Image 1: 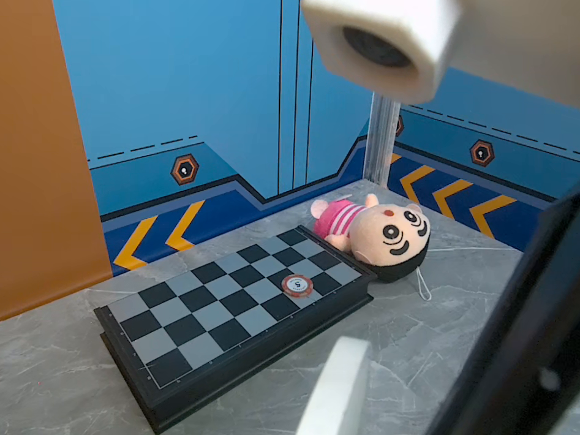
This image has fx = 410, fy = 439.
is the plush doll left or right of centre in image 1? Right
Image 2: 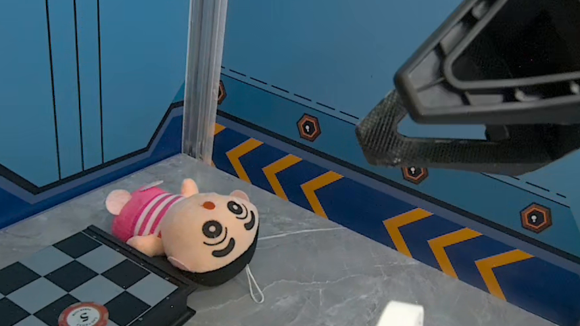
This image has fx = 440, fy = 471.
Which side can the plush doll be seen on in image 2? Left
